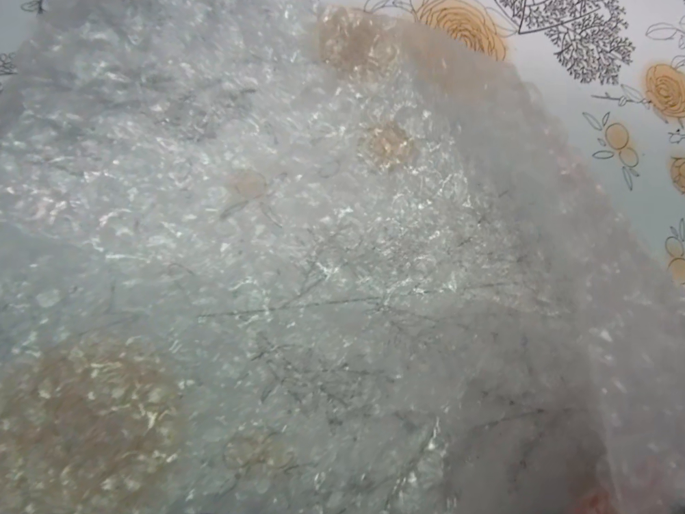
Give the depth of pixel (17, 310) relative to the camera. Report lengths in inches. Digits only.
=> 5.5
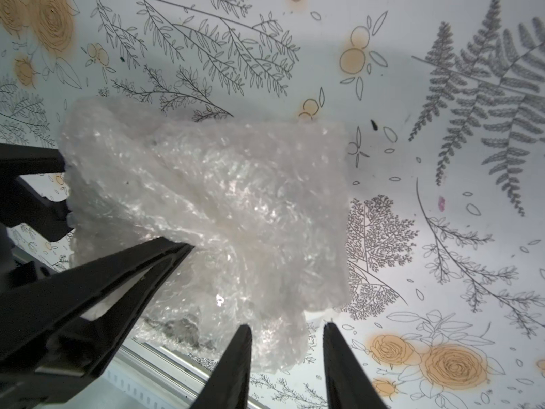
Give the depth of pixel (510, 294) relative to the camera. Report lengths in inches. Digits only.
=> 5.0
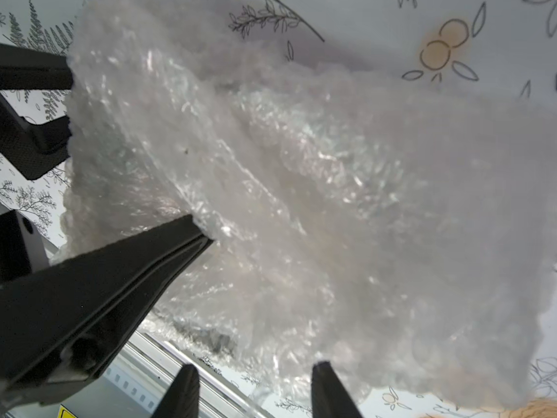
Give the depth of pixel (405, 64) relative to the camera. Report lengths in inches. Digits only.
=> 5.0
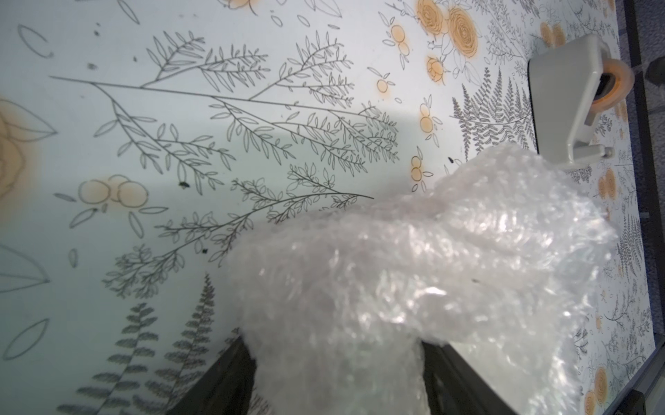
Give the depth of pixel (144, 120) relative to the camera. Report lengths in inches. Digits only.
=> 3.5
